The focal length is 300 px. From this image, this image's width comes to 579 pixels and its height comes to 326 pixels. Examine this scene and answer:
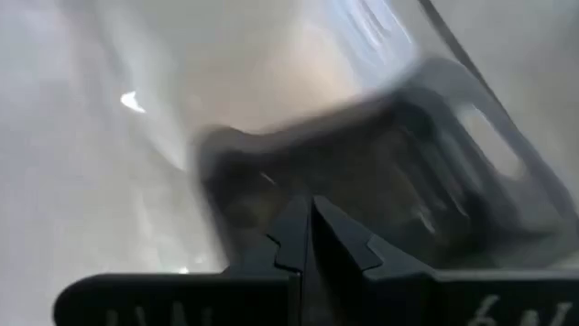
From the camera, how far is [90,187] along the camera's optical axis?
12.63 inches

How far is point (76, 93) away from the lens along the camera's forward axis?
1.166 feet

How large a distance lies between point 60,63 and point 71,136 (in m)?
0.105

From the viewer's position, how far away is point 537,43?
1.543 ft

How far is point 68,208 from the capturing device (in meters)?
0.311

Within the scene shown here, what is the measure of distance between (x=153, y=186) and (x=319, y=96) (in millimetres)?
228

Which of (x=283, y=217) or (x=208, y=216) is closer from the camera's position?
(x=283, y=217)

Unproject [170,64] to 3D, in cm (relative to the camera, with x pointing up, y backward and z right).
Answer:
(12.7, -38.3, -15.3)

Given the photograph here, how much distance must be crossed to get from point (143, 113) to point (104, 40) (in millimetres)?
123

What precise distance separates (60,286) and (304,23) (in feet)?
1.399

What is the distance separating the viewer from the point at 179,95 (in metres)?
0.369

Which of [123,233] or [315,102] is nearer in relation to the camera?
[123,233]

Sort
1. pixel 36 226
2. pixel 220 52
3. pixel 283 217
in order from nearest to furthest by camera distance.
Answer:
pixel 283 217
pixel 36 226
pixel 220 52

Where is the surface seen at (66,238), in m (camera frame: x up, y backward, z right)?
(-0.078, -0.301, -0.230)

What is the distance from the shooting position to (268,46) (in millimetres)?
407

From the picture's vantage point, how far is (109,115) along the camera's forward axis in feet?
1.150

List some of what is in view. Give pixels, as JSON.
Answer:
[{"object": "dark grey baskets", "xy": [389, 182]}]

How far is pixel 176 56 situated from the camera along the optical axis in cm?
38.8
